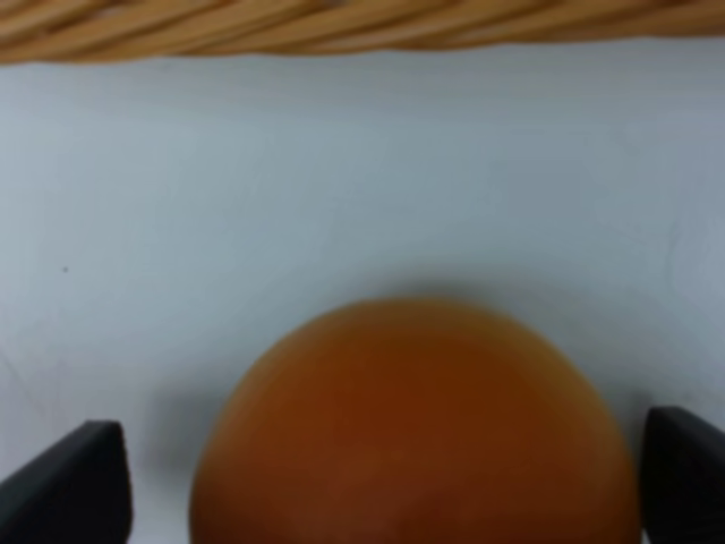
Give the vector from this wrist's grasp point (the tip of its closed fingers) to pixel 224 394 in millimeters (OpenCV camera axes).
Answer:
(-33, -7, 21)

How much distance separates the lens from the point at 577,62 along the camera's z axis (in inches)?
5.43

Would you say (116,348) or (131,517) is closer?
(131,517)

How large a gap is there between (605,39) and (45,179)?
0.116 metres

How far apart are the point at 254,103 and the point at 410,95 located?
3.2cm

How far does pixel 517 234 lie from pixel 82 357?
9.3cm

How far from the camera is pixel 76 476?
0.100 m

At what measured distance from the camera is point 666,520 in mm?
111

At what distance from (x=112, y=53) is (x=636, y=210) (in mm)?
109

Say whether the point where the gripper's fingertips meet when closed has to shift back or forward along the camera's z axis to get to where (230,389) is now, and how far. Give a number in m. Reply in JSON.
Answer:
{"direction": "forward", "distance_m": 0.021}

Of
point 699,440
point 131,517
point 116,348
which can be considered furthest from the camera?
point 116,348

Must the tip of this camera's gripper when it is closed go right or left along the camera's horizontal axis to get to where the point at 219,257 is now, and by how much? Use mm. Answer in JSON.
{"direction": "left", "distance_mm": 34}

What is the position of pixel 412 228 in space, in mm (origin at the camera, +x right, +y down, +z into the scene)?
(11, -10, 139)

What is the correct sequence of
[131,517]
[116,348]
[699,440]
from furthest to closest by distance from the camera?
[116,348] → [131,517] → [699,440]

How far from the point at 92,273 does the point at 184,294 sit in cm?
2.0

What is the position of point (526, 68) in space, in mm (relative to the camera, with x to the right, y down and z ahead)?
(33, -42, 139)

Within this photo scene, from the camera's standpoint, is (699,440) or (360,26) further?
(360,26)

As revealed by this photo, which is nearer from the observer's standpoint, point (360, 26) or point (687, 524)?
point (687, 524)

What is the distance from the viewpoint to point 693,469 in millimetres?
102

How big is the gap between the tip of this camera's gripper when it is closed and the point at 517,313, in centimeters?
3.9

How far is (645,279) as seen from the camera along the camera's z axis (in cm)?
13.6

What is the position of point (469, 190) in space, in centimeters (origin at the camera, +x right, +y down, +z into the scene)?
(2.2, -1.8, 13.8)

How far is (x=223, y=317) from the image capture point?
5.55 inches

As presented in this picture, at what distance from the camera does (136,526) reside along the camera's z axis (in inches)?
5.55

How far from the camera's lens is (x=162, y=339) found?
0.465 ft

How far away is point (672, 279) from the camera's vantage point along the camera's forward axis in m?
0.135

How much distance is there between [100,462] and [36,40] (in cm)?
8.3
